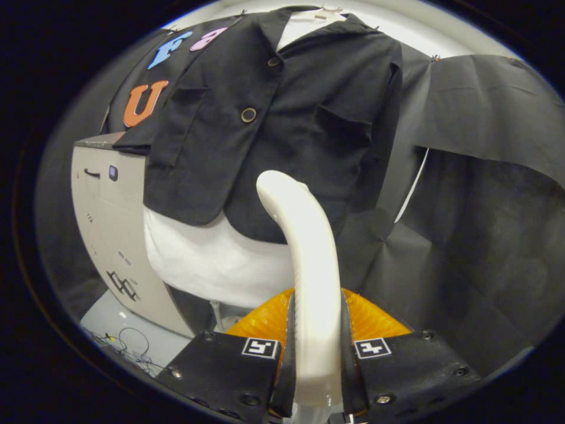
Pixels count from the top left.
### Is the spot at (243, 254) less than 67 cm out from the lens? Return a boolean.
true

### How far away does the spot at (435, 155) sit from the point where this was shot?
57.0 cm

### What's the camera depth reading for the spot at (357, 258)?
87.6 cm

